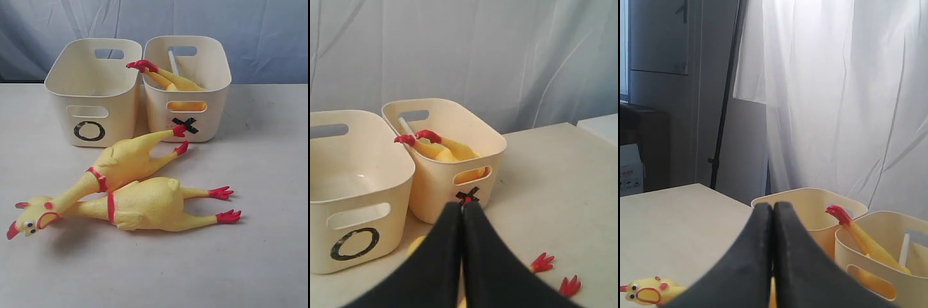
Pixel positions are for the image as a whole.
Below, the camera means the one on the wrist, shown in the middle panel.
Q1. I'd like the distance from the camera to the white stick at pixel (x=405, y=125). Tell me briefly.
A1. 26.3 inches from the camera.

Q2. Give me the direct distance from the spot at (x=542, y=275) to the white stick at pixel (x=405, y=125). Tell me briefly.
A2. About 15.2 inches.

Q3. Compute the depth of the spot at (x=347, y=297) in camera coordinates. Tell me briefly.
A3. About 17.0 inches.

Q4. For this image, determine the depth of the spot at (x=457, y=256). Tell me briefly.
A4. Maybe 3.6 inches.

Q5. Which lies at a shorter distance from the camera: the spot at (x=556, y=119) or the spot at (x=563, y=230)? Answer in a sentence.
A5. Pretty sure it's the spot at (x=563, y=230).

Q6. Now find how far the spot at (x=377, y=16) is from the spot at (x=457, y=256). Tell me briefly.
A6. 27.4 inches

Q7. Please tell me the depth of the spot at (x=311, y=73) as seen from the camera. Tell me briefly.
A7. Depth: 26.7 inches.

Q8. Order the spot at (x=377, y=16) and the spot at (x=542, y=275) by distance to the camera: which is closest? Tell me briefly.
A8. The spot at (x=542, y=275).

